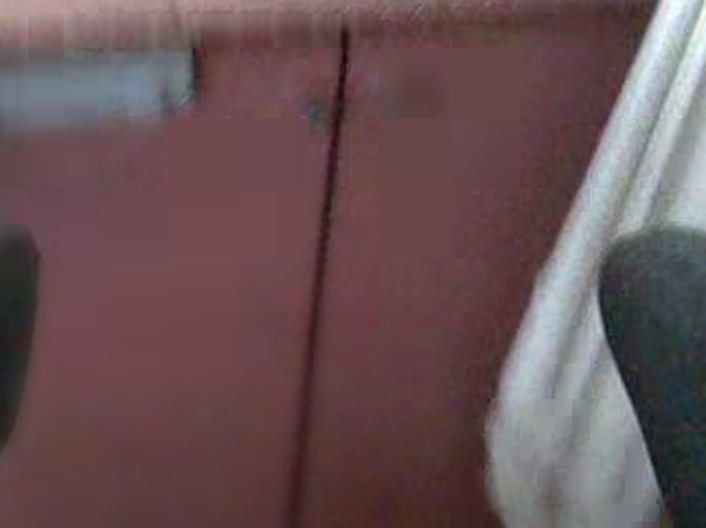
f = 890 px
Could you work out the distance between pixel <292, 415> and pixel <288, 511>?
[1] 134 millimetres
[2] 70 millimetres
[1]
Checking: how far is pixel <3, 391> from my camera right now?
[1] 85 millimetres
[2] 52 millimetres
[1]
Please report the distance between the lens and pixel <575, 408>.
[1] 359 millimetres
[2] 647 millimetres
[2]
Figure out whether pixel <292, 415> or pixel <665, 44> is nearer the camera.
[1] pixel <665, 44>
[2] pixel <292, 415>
[1]
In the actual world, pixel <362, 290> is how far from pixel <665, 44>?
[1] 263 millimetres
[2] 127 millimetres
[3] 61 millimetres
[1]
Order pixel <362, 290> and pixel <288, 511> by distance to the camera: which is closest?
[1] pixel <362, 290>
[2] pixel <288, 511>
[1]
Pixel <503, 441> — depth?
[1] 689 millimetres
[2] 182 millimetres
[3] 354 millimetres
[1]
